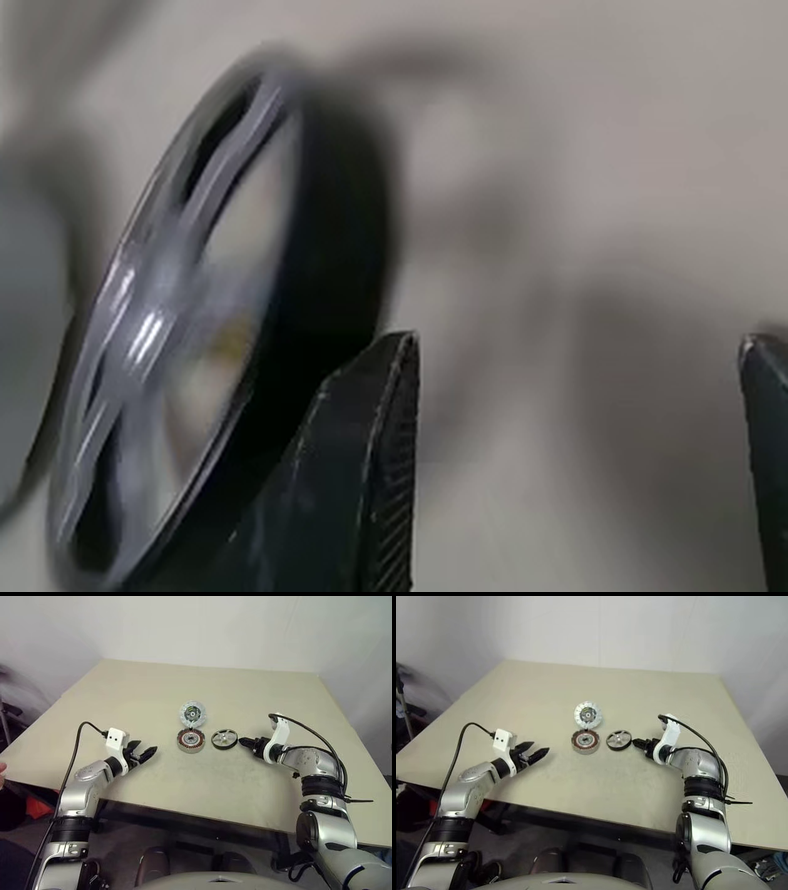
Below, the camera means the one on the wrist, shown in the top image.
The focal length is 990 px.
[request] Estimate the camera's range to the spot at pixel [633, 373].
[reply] Around 4.3 inches.
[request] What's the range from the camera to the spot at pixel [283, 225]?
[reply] Around 5.0 inches.
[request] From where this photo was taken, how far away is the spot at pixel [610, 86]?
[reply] Around 4.7 inches.
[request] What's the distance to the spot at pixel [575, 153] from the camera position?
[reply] Around 4.8 inches.
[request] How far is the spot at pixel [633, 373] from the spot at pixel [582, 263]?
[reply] Around 0.6 inches.
